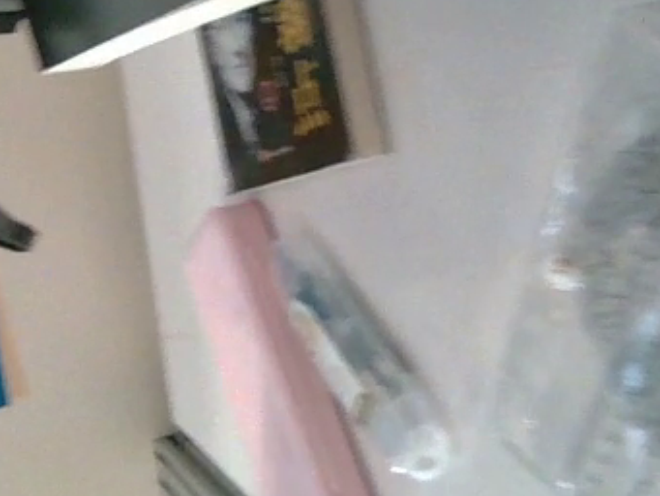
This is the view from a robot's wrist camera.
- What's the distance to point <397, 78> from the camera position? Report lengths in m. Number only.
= 0.310
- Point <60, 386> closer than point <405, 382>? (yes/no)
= no
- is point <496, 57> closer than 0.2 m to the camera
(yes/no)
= no
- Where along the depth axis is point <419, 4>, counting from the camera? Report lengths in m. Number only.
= 0.289
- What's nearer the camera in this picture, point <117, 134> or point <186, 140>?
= point <186, 140>
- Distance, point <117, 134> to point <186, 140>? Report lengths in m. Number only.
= 0.197
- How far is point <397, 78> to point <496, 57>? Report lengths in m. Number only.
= 0.058
